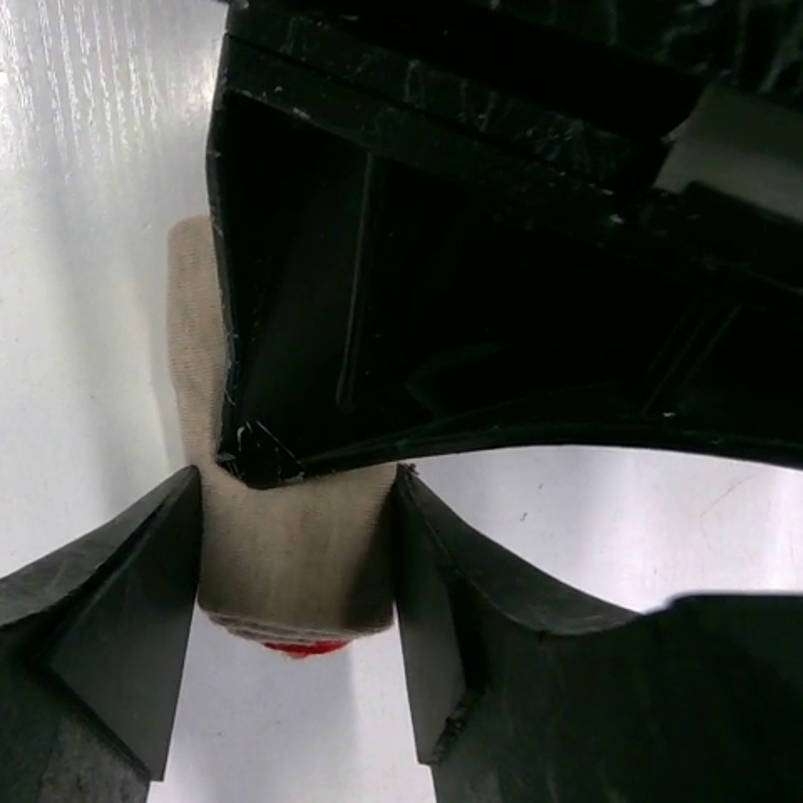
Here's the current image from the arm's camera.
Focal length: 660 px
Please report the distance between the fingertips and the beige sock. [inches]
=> about 0.9 inches
